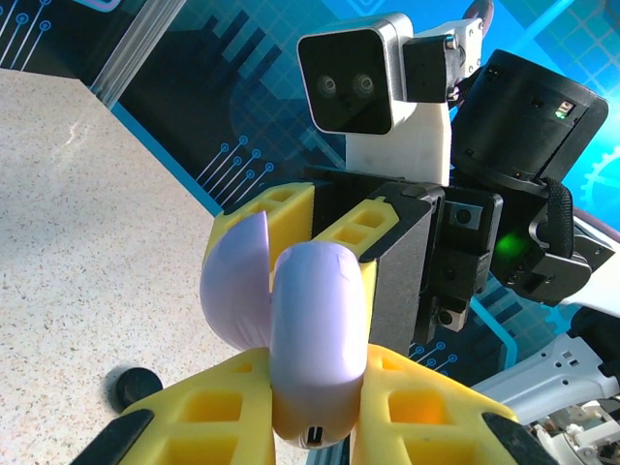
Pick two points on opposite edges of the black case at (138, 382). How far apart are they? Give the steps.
Actual span: about 3.9 cm
Edge pixels: (116, 394), (155, 374)
Span in pixels = sqrt((155 - 116)^2 + (394 - 374)^2) = 44 px
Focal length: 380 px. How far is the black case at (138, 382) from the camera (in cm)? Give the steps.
Distance from the camera = focal length * actual span / span in pixels = 380 * 3.9 / 44 = 33.7 cm
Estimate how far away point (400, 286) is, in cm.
12.2
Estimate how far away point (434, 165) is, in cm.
16.4
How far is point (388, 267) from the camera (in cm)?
11.3
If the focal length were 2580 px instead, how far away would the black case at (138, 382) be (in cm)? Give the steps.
Distance from the camera = focal length * actual span / span in pixels = 2580 * 3.9 / 44 = 228.7 cm
